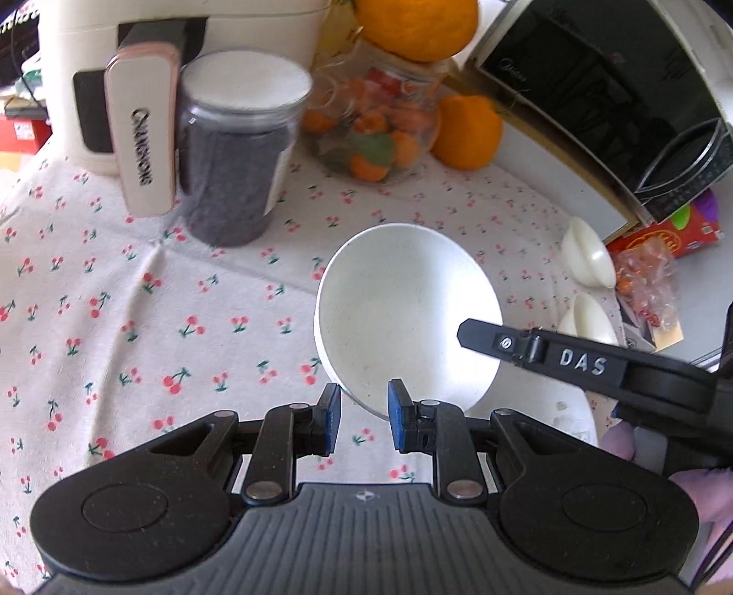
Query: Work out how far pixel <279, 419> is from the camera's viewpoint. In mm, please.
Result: 90
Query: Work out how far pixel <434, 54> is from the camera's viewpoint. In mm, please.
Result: 185
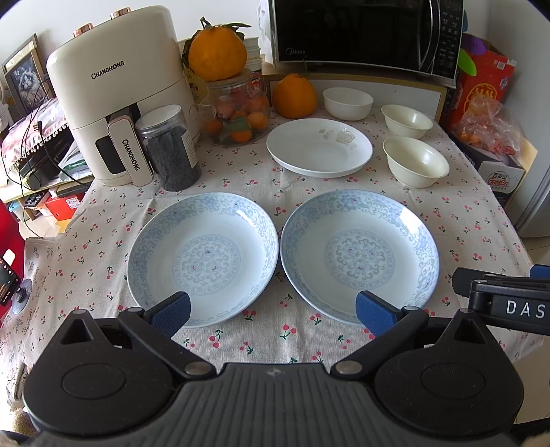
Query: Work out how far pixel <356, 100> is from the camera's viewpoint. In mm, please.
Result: 498
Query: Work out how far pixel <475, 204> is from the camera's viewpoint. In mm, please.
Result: 313
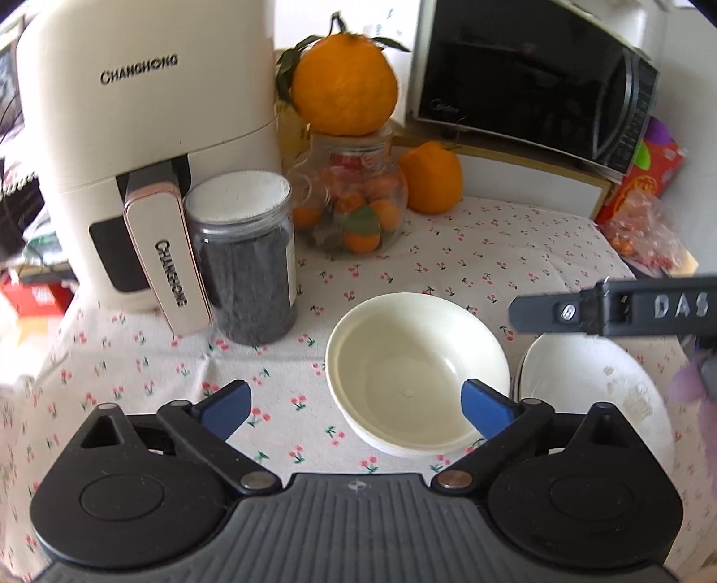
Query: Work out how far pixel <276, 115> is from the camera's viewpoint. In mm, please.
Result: 249
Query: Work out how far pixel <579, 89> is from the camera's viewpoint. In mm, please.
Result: 338
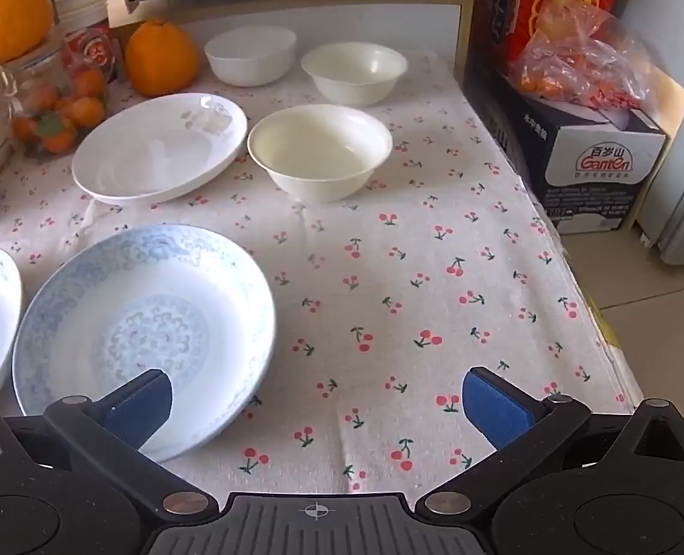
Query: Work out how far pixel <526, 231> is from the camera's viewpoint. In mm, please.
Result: 326
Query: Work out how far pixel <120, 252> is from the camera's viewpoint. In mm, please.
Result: 292
